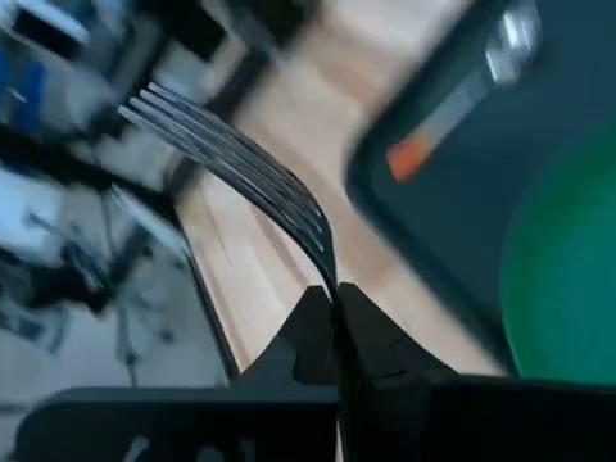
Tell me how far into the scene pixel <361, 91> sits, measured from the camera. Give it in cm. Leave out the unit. 53.4
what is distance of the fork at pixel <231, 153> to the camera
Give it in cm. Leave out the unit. 10.2
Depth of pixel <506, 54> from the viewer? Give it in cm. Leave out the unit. 40.2
